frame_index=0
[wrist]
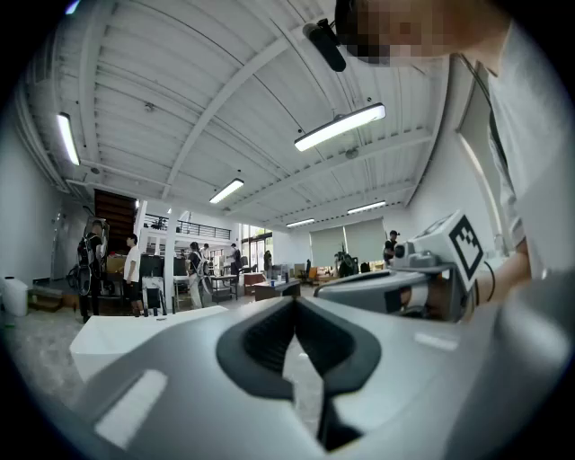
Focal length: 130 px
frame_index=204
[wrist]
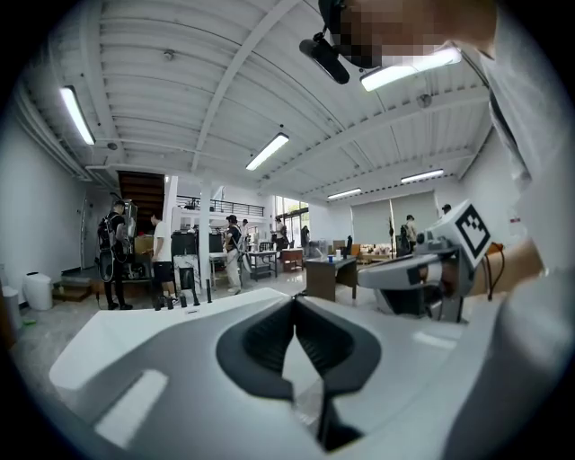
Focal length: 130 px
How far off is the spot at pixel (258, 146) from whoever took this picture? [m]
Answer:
2.33 meters.
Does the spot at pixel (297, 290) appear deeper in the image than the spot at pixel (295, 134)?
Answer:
yes
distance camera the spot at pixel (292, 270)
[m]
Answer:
4.32 meters.
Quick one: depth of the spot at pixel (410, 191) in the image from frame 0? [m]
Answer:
It's 3.32 meters away.
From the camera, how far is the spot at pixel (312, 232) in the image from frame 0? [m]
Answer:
Roughly 5.06 meters from the viewpoint.
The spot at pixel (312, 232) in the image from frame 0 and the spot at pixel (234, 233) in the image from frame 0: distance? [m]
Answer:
Roughly 3.23 meters.
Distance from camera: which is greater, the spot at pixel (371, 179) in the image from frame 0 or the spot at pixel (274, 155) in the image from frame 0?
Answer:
The spot at pixel (371, 179) in the image from frame 0 is the more distant one.
